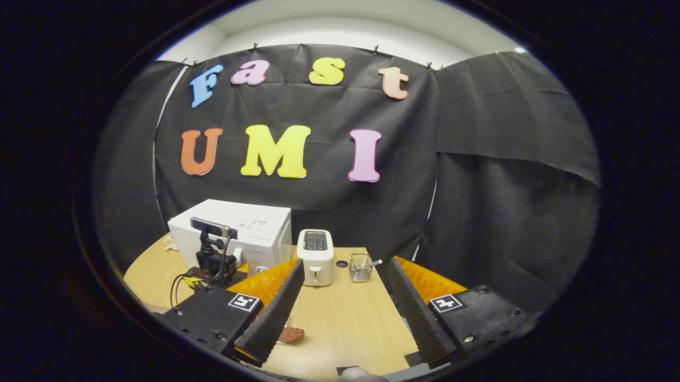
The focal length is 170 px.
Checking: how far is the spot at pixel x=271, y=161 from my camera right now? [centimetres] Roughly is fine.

82

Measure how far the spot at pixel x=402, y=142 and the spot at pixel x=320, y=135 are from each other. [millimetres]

446

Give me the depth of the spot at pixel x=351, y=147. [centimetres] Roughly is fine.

84

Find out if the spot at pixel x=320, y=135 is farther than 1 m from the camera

No.

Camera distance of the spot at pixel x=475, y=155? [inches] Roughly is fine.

24

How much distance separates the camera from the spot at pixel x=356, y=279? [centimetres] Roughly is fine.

56

